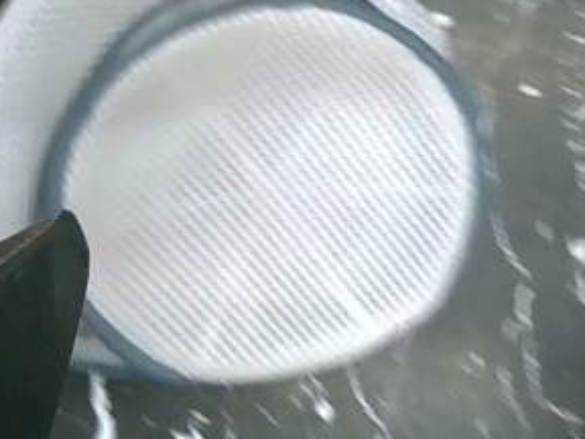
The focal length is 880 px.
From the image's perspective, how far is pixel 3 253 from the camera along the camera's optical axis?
129 mm

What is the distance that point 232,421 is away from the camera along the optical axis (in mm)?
383

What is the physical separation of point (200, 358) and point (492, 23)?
0.597 feet

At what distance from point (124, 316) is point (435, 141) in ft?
0.434

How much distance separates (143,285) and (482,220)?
0.144 meters

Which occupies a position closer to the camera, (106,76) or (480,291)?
(106,76)

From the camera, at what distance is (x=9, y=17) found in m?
0.313

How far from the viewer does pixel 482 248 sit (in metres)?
0.376

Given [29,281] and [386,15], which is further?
[386,15]

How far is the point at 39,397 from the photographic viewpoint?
0.436 feet

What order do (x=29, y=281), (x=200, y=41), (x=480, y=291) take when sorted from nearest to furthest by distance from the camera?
(x=29, y=281)
(x=200, y=41)
(x=480, y=291)

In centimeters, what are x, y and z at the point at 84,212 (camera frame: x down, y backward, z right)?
(-0.3, -31.5, -7.2)

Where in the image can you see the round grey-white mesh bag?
(236, 145)

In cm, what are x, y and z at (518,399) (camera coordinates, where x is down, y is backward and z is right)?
(7.7, -38.6, 9.9)

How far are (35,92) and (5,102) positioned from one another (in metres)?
0.011

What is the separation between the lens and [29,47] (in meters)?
0.312

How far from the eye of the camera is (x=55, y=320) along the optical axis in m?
0.138

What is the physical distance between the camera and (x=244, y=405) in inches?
15.07
